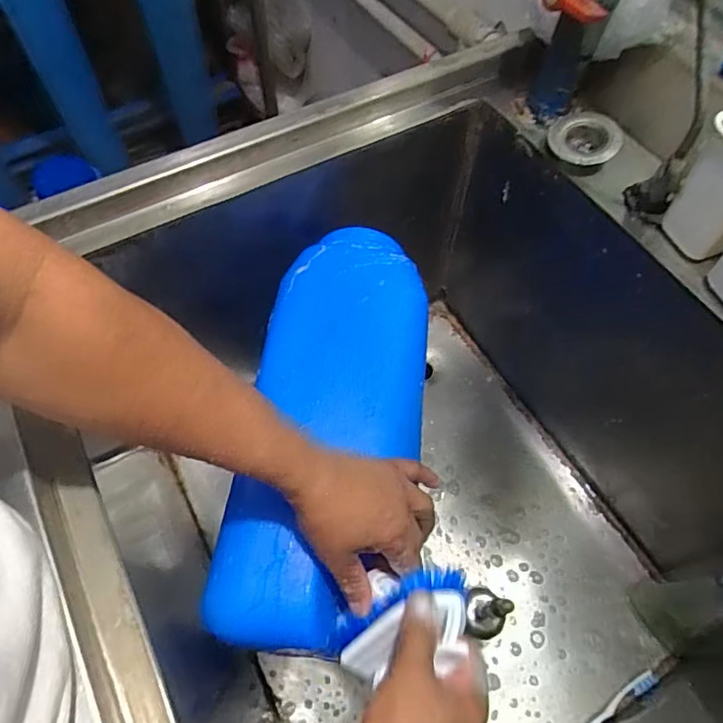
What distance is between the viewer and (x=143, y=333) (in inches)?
11.98

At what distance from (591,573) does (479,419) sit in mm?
271

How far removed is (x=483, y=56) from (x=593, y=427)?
25.18 inches

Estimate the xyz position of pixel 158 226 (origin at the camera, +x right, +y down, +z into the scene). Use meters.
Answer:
(-0.201, -0.134, 0.535)

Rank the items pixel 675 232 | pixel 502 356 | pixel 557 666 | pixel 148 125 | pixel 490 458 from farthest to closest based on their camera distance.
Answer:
1. pixel 148 125
2. pixel 502 356
3. pixel 490 458
4. pixel 557 666
5. pixel 675 232

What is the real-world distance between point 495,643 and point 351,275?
1.687 feet

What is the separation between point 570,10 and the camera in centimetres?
50.8

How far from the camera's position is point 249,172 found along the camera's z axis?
0.564 metres

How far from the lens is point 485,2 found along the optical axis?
37.04 inches

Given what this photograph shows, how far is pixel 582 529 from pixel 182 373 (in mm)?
674

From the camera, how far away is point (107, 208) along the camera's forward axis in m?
0.520

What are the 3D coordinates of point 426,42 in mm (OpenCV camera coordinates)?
(124, -612, 1037)

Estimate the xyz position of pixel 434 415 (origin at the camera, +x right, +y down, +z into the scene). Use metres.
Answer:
(0.120, 0.089, 0.892)

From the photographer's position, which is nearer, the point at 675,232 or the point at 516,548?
the point at 675,232

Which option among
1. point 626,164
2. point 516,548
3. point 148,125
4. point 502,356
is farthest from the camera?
point 148,125

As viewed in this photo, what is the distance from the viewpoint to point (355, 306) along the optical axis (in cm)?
56.4

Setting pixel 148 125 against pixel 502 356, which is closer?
pixel 502 356

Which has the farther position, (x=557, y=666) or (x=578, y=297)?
(x=578, y=297)

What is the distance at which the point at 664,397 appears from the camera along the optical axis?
91.2 centimetres

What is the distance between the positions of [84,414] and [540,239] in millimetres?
749

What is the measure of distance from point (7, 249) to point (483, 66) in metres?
0.571

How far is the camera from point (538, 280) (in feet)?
3.001

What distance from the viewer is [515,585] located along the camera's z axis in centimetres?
74.3
